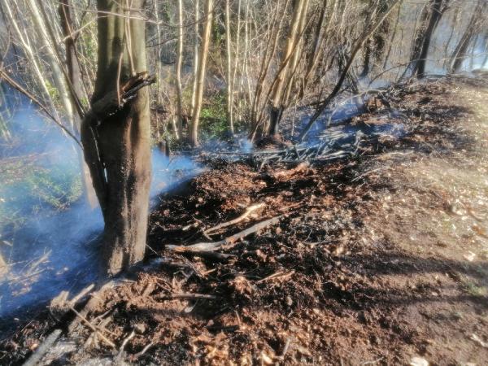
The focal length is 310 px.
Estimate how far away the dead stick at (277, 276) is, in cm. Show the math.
Opposite edges: (255, 282), (294, 272)
Real size ≈ 33.0 cm
Size in the image = √((294 − 255)² + (282 − 272)²) = 40 px
Depth = focal length × real size ÷ size in the image = 310 × 33.0 ÷ 40 = 255.8 cm
